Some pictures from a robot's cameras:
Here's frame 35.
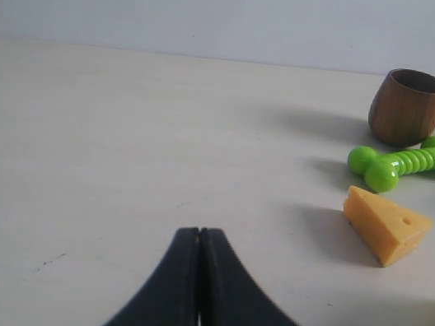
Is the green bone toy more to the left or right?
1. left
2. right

2

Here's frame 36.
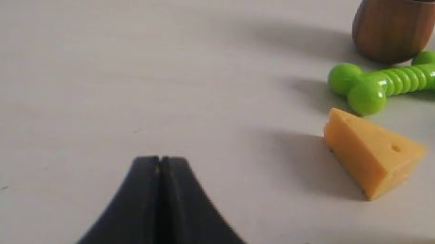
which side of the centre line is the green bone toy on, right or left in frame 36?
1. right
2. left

1

